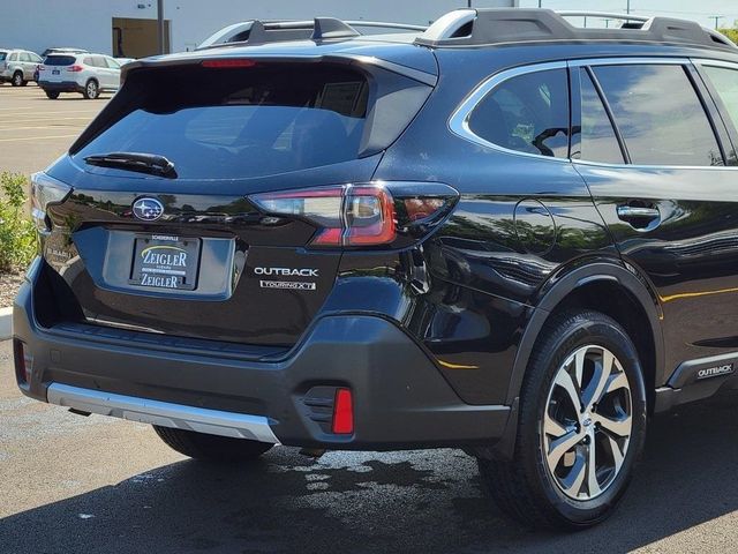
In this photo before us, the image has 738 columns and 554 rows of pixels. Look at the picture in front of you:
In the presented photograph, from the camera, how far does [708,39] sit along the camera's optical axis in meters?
5.33

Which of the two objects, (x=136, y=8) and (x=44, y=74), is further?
(x=136, y=8)

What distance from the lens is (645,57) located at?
491 centimetres

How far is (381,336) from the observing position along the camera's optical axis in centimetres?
372

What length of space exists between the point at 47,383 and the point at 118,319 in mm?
391

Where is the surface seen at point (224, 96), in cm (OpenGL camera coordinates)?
(-51, 63, -432)

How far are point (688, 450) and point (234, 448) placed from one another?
2.00 metres

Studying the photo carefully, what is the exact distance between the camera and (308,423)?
3777mm

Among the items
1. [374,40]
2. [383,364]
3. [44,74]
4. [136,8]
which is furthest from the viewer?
[136,8]

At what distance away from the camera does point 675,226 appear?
182 inches

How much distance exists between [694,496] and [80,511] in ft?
7.77

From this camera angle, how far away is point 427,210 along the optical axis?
3.83 m

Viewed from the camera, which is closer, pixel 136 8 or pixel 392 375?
pixel 392 375

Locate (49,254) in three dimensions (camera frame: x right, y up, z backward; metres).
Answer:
(-1.16, 0.08, -4.46)

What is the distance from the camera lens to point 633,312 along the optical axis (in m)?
4.61

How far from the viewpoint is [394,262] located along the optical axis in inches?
148

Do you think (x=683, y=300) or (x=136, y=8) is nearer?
(x=683, y=300)

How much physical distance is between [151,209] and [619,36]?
2014mm

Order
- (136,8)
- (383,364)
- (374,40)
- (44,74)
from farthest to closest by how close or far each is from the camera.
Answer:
1. (136,8)
2. (44,74)
3. (374,40)
4. (383,364)

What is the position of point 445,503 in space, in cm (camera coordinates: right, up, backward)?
(29, -87, -472)

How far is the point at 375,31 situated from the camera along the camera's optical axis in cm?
514

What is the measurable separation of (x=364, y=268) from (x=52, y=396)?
1306mm

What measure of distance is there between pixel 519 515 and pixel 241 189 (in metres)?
1.49
